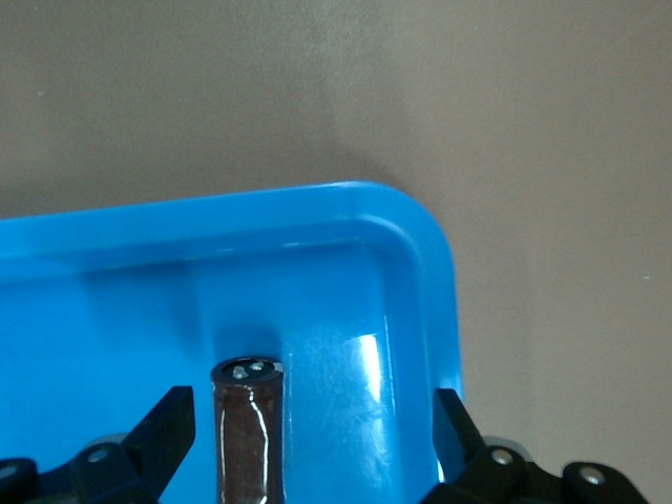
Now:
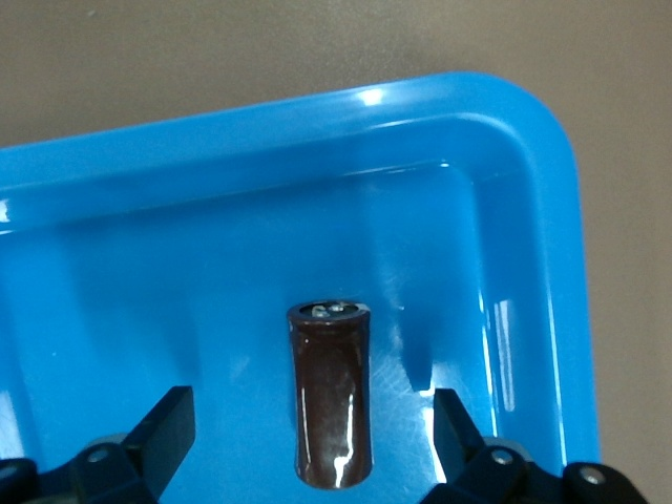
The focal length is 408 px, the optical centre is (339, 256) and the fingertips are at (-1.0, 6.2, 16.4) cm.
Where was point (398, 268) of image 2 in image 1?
[317, 325]
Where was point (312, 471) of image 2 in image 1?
out of view
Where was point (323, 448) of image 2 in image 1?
[238, 491]
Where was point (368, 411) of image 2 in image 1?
[279, 457]
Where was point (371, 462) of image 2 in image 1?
[283, 498]
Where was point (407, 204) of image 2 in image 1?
[327, 273]
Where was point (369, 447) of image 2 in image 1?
[281, 488]
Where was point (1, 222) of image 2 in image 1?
out of view
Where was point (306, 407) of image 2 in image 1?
[224, 455]
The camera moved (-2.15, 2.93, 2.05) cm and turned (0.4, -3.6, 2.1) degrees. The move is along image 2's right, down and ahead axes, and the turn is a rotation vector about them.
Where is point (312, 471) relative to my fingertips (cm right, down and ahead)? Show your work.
Match in image 1: out of view, so can't triangulate
Depth ≈ 14.7 cm
Right of the camera = (x − centre x) × depth ÷ focal length = (312 − 339) × 14.7 ÷ 408 = -1.0 cm
Down from the camera = (y − centre y) × depth ÷ focal length = (471 − 256) × 14.7 ÷ 408 = 7.7 cm
From the fingertips = (right, down, depth) − fingertips = (-1.0, 7.7, 14.7) − (-1.0, 6.2, 16.4) = (0.0, 1.5, -1.7) cm
Between the fingers? maybe
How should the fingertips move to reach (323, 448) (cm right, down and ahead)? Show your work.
Match in image 1: (238, 491)
Lens distortion: small
Corrected for the turn = (238, 491) rotated by (-0.4, 3.6, -2.1) degrees = (273, 495)
Shift in x = 273 − 323 = -50 px
Pixels from centre = 273 − 339 = -66 px
Depth = (focal length × move right − pixels from centre × move ahead) ÷ shift = (408 × (-2.15) − (-66) × 2.05) ÷ (-50) = (-877.2 − (-135.3)) ÷ (-50) = -741.9 ÷ (-50) = 14.8 cm
Right of the camera = (x − centre x) × depth ÷ focal length = (323 − 339) × 14.8 ÷ 408 = -0.6 cm
Down from the camera = (y − centre y) × depth ÷ focal length = (448 − 256) × 14.8 ÷ 408 = 7.0 cm
From the fingertips = (right, down, depth) − fingertips = (-0.6, 7.0, 14.8) − (-1.0, 6.2, 16.4) = (0.4, 0.8, -1.6) cm
Between the fingers? yes
